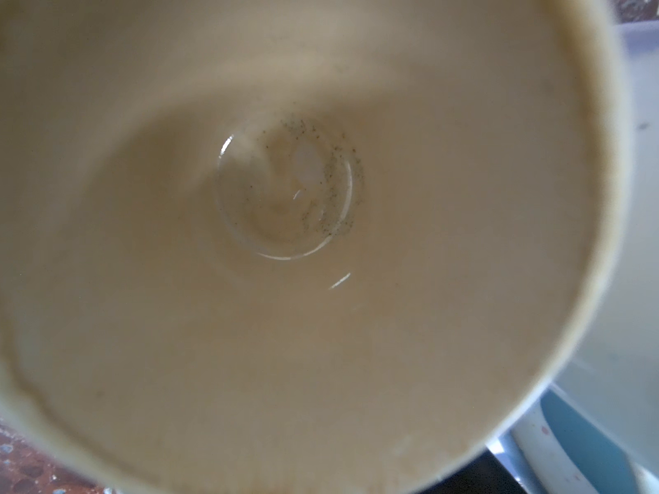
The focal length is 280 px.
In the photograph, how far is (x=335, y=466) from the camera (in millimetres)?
51

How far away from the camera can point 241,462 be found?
48 mm

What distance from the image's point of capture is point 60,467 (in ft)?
0.448

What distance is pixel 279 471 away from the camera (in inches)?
1.94

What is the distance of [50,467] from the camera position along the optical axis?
0.135 meters

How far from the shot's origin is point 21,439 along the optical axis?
0.420ft
